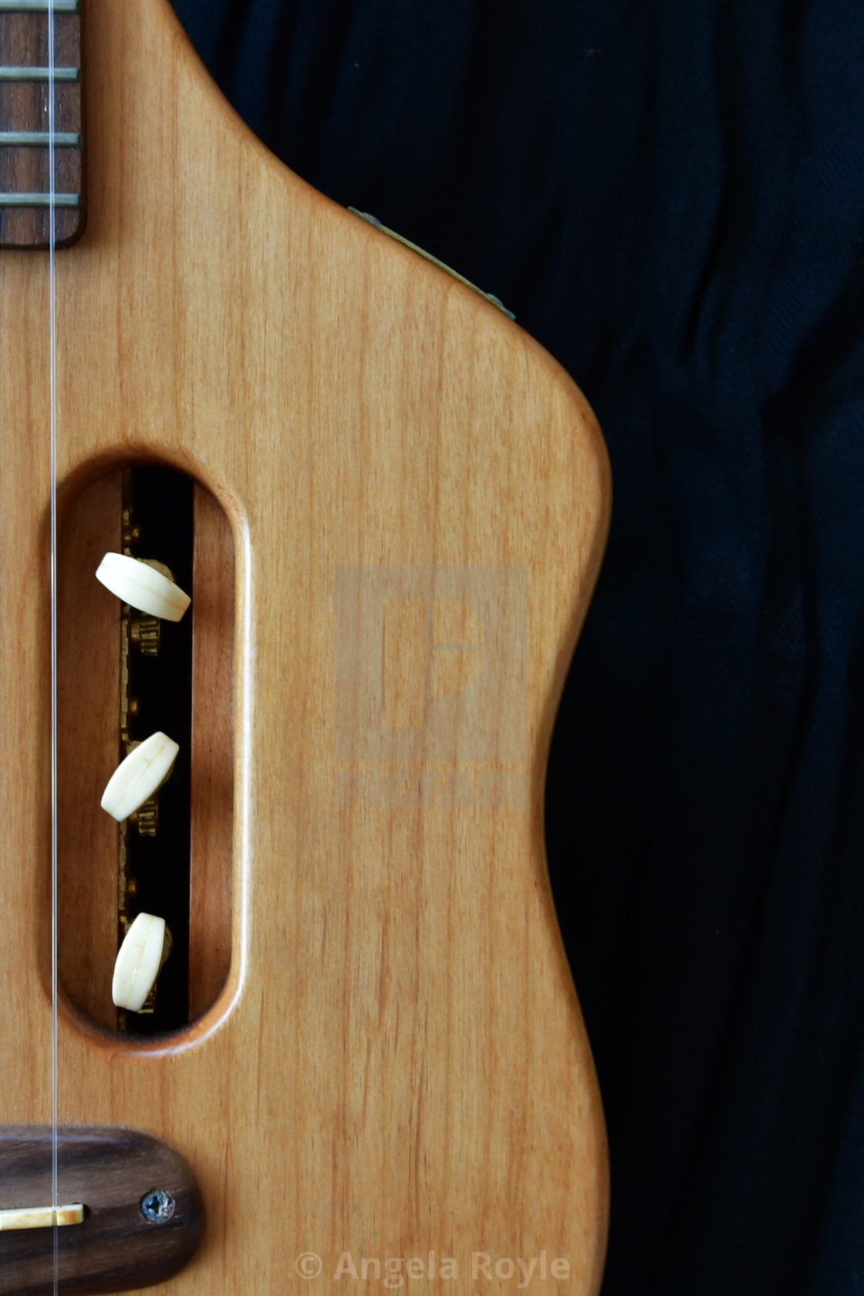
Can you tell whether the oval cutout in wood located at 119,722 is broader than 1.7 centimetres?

Yes

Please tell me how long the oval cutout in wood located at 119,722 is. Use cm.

About 10.2 centimetres

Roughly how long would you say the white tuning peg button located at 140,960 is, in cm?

About 1.7 centimetres

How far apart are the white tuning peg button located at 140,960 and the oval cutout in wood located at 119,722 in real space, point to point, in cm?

About 4.3 centimetres

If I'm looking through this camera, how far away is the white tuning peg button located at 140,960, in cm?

About 29.0 centimetres

